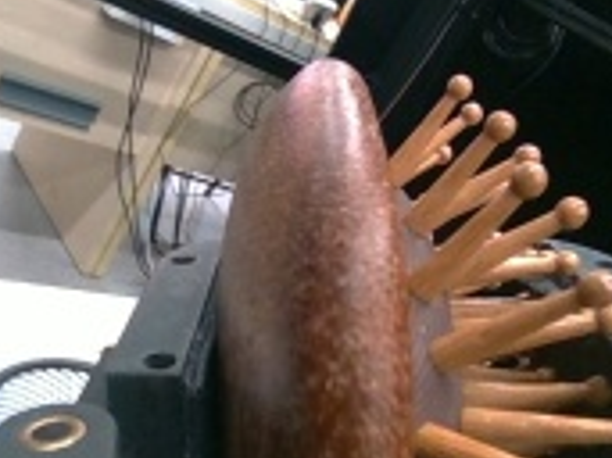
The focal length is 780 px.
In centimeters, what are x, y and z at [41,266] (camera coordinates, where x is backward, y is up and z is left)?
(-172.1, -8.4, 58.9)

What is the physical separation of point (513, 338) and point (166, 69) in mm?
1562

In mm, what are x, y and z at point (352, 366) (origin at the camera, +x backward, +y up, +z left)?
(-71, -13, -4)

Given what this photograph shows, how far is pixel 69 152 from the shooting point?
1.890 meters

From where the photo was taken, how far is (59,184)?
1.914 meters

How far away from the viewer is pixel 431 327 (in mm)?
100

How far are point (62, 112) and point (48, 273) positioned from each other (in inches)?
14.87

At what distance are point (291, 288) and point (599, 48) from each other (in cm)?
140.3

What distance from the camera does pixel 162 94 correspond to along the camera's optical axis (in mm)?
1621

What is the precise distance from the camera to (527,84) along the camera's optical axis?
150.4 centimetres

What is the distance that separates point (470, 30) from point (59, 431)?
1.503m

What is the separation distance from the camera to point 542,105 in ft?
4.870

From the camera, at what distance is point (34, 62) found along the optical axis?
4.772 ft

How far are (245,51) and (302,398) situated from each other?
127.0 cm

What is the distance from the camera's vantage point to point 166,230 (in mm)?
1862

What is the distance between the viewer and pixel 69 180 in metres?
1.877

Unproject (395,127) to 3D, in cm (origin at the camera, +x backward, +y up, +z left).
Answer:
(-152.8, 19.8, -17.4)

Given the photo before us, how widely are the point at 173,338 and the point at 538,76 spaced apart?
4.936 feet
